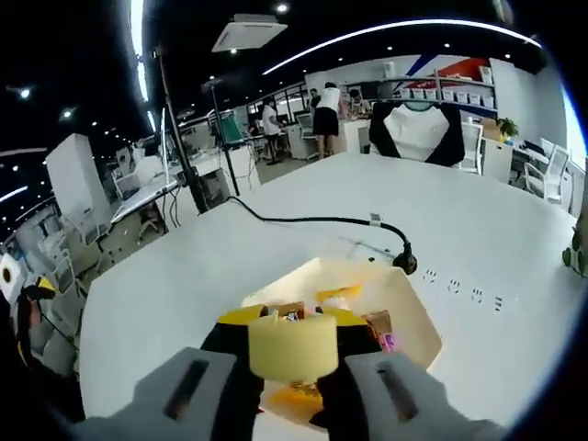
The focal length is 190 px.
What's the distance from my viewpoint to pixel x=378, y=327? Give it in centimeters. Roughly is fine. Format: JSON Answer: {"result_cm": 15}
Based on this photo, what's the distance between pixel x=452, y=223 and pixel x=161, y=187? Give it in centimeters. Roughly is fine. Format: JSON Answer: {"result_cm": 75}
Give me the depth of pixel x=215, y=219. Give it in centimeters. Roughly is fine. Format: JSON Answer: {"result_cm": 50}
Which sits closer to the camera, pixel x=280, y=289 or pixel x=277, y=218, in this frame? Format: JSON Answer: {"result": "pixel x=280, y=289"}
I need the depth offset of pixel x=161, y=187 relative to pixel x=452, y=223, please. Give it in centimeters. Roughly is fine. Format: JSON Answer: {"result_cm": 21}
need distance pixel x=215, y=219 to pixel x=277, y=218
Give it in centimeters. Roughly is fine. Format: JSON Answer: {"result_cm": 18}
